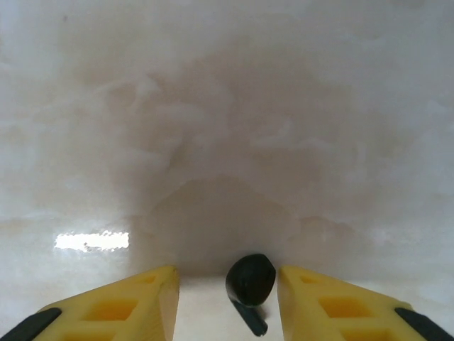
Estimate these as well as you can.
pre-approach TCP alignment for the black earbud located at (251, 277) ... Right by 0.3 inches, up by 0.2 inches
